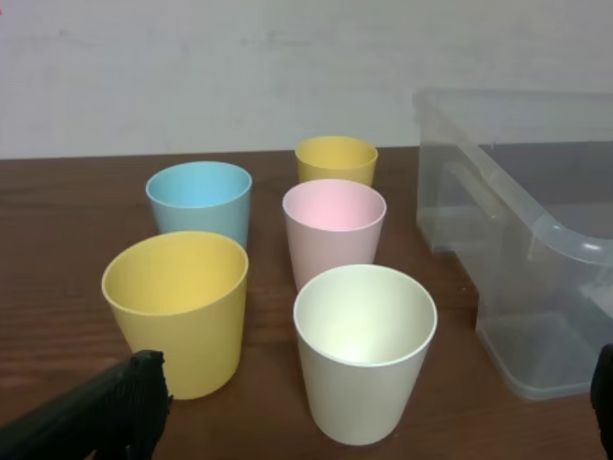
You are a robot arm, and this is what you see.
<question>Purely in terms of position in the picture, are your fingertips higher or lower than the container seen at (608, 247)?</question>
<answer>lower</answer>
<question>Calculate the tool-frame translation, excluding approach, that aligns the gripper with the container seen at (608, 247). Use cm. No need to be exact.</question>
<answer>right 12, down 4</answer>
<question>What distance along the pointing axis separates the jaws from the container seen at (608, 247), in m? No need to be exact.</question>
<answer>0.12</answer>
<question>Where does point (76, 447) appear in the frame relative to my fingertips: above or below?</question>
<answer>below</answer>
